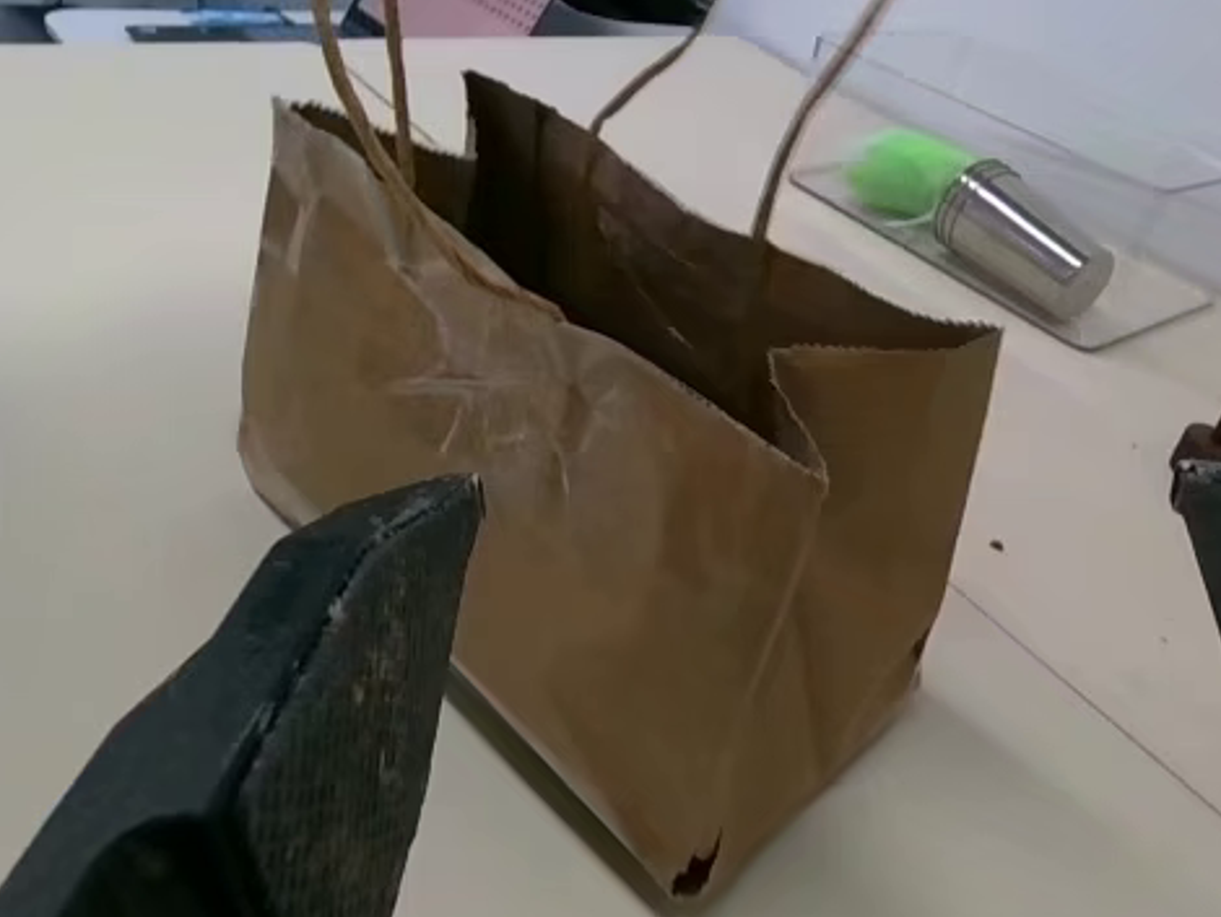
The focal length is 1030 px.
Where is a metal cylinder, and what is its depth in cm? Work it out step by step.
Position in the image: (1001, 227)
Edge pixels: (951, 185), (1092, 303)
Apparent size = sqrt((1092 - 951)^2 + (303 - 185)^2) = 184 px
Actual size: about 10.1 cm
Distance from the camera = focal length * actual size / apparent size = 1030 * 10.1 / 184 = 56.5 cm
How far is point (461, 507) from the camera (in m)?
0.10
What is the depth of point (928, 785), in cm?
28.2
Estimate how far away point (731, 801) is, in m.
0.22
